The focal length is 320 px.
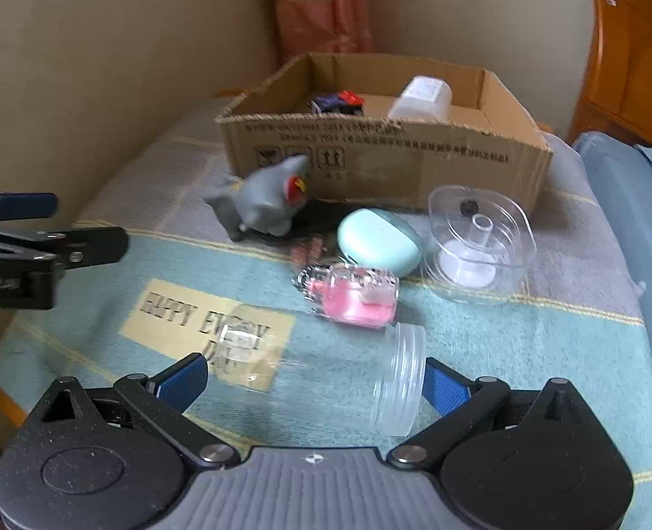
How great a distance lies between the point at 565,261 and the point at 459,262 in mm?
105

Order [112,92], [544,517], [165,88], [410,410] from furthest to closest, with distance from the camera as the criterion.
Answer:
[165,88] > [112,92] > [410,410] > [544,517]

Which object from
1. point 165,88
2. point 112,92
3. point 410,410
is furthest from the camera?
point 165,88

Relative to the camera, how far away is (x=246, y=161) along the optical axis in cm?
24.6

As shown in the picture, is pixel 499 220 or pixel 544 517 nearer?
pixel 544 517

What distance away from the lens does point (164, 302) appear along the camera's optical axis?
210 mm

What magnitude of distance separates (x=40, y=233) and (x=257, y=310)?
0.449 ft

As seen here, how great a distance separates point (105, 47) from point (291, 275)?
0.421 meters

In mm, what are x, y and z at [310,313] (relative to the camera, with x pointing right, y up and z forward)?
(-9, -30, 200)

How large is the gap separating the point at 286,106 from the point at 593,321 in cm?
36.4

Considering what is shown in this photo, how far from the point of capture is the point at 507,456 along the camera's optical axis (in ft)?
0.160

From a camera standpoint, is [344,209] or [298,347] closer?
[298,347]

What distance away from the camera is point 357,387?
16.7cm

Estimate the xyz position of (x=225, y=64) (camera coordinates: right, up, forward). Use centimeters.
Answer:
(-20.5, 42.4, 57.3)

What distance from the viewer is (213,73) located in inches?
21.53

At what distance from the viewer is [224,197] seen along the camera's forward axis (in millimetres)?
219

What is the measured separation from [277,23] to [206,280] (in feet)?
2.508

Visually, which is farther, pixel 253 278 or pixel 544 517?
pixel 253 278

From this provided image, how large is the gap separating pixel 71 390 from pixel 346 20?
2.776ft

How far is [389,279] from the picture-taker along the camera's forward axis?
0.180 meters

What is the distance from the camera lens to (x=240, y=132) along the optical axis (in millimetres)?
225

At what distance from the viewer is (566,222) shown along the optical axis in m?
0.247

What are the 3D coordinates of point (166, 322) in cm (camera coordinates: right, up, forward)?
(-10.6, -3.8, 19.9)
